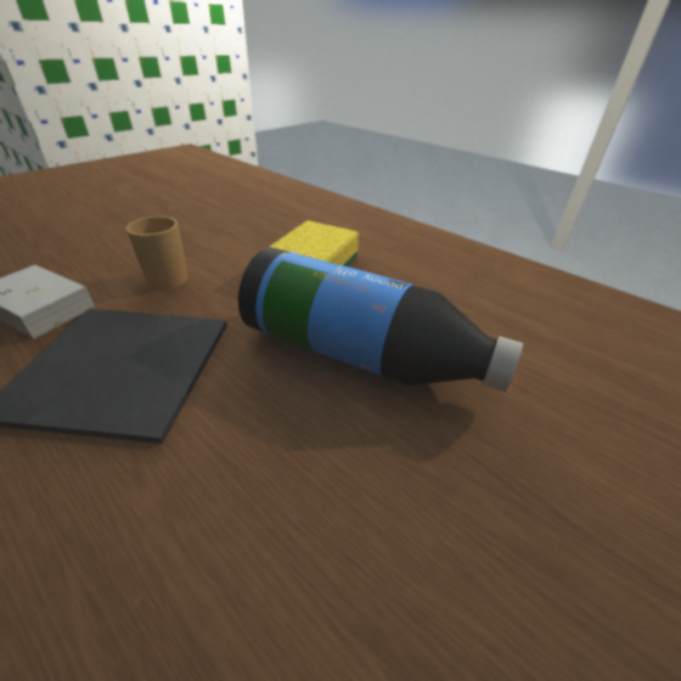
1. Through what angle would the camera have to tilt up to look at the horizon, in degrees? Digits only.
39
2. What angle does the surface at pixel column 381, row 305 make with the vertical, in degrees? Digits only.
60
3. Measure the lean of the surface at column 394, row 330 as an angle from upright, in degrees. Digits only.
38
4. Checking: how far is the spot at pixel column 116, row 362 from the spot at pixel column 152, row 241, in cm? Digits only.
10.5
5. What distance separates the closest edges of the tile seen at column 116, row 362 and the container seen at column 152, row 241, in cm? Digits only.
4.1
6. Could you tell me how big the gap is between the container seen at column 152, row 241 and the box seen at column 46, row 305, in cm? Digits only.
4.4
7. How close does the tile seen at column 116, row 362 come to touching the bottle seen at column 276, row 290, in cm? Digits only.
2.2
